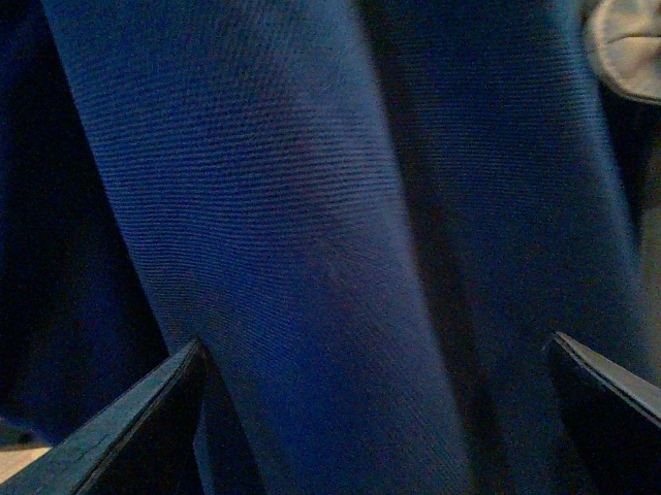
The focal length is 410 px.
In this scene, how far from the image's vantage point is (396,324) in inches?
3.16

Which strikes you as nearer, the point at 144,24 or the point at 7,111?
the point at 144,24

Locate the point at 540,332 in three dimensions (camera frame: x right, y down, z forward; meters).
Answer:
(0.057, 0.022, 0.112)

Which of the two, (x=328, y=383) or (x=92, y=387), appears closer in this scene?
(x=328, y=383)

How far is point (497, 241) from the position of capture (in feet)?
0.355

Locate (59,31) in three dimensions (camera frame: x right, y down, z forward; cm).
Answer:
(-5.3, -4.3, 7.9)

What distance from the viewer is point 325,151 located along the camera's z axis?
0.072 m

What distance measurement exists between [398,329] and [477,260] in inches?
1.62

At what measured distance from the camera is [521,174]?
10.1cm

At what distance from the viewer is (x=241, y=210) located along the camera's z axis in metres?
0.075

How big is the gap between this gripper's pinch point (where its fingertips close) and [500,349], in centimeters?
4.1

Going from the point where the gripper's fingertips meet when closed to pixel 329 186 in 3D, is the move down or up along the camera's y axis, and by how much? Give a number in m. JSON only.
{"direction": "up", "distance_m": 0.034}

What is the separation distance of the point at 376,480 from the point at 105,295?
8.2cm

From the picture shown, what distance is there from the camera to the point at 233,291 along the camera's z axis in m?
0.085

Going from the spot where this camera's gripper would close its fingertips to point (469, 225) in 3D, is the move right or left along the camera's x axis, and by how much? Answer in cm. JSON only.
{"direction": "right", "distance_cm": 2.8}

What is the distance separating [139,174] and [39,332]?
2.32 inches

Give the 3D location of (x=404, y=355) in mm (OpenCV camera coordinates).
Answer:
(15, 20, 81)

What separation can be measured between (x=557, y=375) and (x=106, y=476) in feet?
0.304

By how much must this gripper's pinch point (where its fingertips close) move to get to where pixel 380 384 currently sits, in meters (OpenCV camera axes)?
(0.002, 0.003, -0.020)

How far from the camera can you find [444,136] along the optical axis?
0.332ft

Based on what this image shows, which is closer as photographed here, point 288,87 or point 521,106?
point 288,87

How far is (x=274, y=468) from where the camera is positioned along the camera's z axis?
9.6cm

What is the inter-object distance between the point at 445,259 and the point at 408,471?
0.168 ft

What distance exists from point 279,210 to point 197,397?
49mm

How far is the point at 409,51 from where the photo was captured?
95 mm
